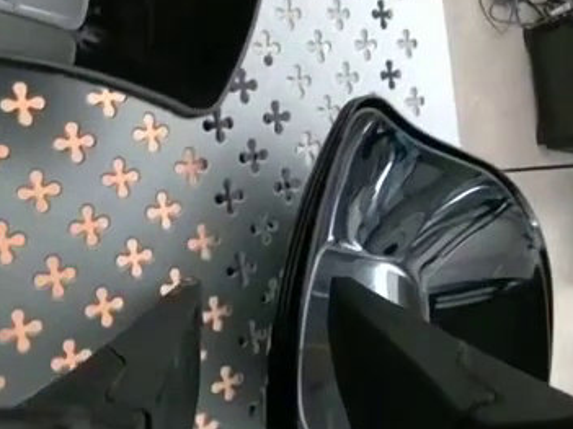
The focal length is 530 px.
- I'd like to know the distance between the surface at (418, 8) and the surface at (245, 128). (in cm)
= 6.8
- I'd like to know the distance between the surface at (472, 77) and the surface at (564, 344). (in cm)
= 113.3
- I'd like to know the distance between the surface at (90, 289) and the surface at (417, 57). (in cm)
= 10.9
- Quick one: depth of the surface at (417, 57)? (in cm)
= 15.3
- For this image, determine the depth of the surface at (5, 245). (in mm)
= 87
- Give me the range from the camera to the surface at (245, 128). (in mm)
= 119
